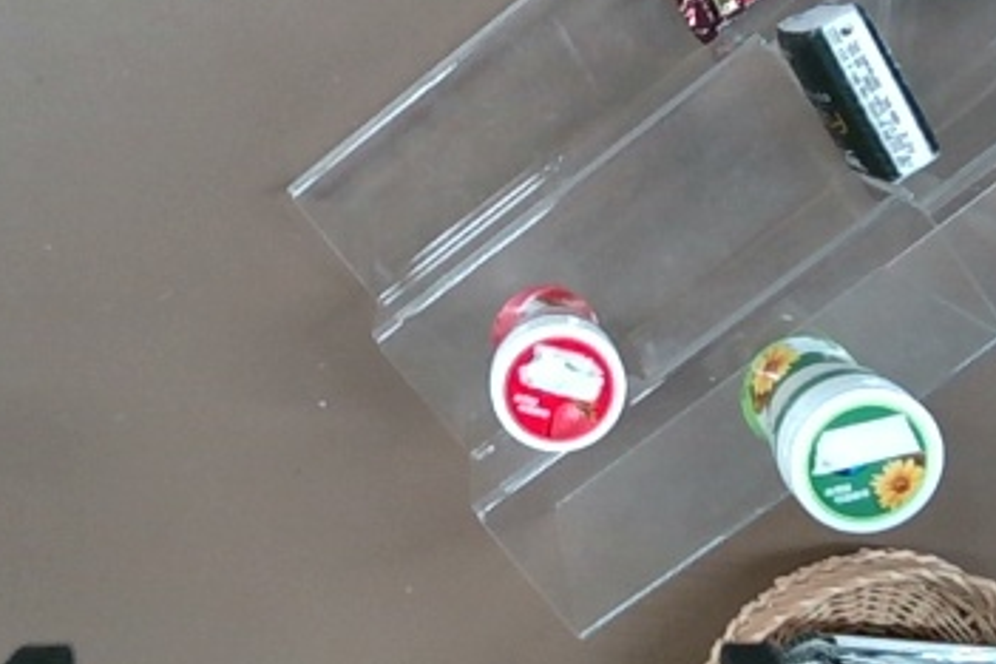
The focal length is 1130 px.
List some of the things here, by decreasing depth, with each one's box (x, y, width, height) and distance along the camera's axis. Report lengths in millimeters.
1. chocolate bar: [778, 6, 158, 176]; 433 mm
2. white round container: [491, 287, 136, 167]; 403 mm
3. white round container: [743, 338, 202, 195]; 369 mm

